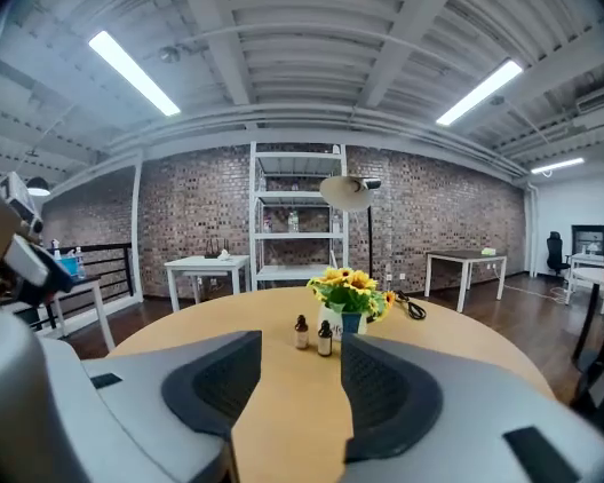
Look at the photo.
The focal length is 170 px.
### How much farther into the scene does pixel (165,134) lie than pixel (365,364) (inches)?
75.2 inches

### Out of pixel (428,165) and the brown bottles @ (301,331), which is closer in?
the brown bottles @ (301,331)

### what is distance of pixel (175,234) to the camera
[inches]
91.6 inches

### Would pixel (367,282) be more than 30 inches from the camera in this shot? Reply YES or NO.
NO

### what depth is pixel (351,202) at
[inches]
20.1 inches

